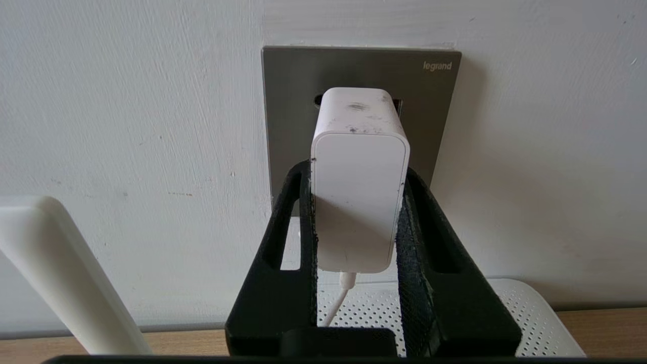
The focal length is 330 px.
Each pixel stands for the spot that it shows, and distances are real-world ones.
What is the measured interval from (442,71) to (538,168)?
93 millimetres

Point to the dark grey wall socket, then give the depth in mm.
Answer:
(435, 116), 161 mm

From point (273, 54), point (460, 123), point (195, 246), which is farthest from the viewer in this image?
point (195, 246)

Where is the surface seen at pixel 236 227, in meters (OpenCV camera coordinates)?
(-0.053, 0.025, 0.202)

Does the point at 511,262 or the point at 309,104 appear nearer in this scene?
the point at 309,104

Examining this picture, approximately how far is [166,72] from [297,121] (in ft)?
0.210

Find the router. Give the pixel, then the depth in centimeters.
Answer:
(530, 323), 20.8 centimeters

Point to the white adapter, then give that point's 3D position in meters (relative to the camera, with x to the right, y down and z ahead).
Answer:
[358,192], at (0.011, 0.002, 0.107)

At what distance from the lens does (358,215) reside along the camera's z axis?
11.2 centimetres

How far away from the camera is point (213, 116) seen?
16.2 centimetres

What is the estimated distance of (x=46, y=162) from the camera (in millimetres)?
172

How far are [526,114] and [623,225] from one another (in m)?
0.127

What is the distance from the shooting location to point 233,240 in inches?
8.18

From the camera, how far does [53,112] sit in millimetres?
157

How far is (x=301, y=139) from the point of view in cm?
16.4

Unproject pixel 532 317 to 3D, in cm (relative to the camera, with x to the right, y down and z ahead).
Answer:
(13.6, 8.5, 21.1)

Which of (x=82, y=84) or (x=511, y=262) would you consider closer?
(x=82, y=84)

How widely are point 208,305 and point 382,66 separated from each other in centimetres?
20.5

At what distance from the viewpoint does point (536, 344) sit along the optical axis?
0.646ft

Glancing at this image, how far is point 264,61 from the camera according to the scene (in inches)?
5.63
